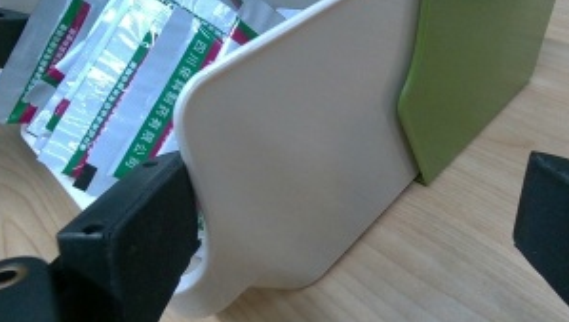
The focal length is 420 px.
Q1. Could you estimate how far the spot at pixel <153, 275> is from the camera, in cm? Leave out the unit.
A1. 7

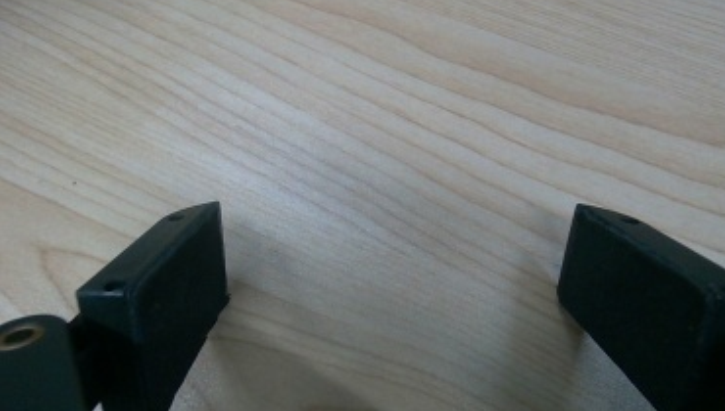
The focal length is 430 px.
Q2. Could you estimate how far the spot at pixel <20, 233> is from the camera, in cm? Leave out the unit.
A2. 11

